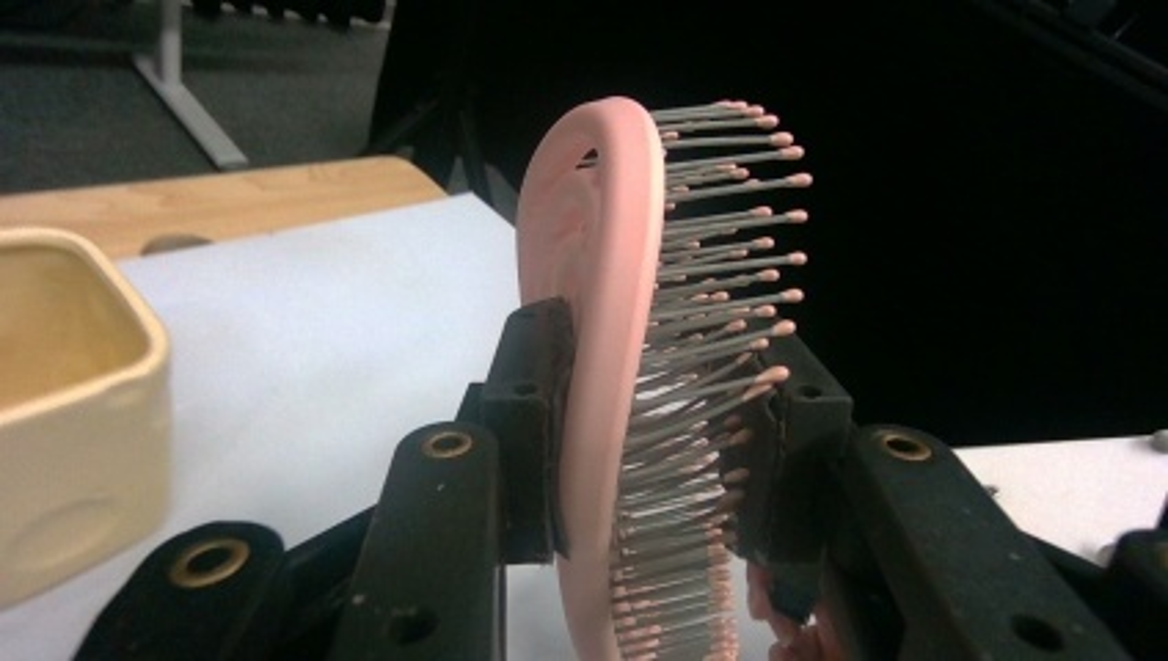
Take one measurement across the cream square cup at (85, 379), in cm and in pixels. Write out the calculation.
Real size: about 12.5 cm
Endpoints: (85, 240), (85, 568)
Size in pixels = 568 - 240 = 328 px
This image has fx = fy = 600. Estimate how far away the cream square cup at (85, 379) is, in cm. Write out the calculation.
Distance from the camera = focal length * real size / size in pixels = 600 * 12.5 / 328 = 22.9 cm
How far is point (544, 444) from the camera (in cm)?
7.9
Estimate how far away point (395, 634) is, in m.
0.049
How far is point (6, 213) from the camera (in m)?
0.363
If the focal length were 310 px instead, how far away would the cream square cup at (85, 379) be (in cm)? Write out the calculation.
Distance from the camera = focal length * real size / size in pixels = 310 * 12.5 / 328 = 11.8 cm
